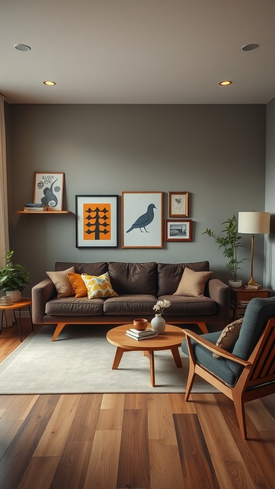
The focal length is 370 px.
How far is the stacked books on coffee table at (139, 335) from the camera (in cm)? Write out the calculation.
Endpoints: (125, 334), (158, 335)
Actual span ≈ 28.3 cm
Span in pixels = sqrt((158 - 125)^2 + (335 - 334)^2) = 33 px
Depth = focal length * actual span / span in pixels = 370 * 28.3 / 33 = 317.3 cm
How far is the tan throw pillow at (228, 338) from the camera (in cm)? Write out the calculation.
Endpoints: (236, 320), (218, 358)
Actual span ≈ 27.6 cm
Span in pixels = sqrt((236 - 218)^2 + (358 - 320)^2) = 42 px
Depth = focal length * actual span / span in pixels = 370 * 27.6 / 42 = 243.1 cm
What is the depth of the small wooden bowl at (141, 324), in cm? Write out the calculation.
Endpoints: (133, 323), (148, 323)
Actual span ≈ 13.5 cm
Span in pixels = 148 - 133 = 15 px
Depth = focal length * actual span / span in pixels = 370 * 13.5 / 15 = 333.0 cm
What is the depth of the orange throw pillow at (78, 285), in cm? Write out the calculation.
Endpoints: (73, 272), (82, 297)
Actual span ≈ 32.2 cm
Span in pixels = sqrt((82 - 73)^2 + (297 - 272)^2) = 27 px
Depth = focal length * actual span / span in pixels = 370 * 32.2 / 27 = 441.3 cm
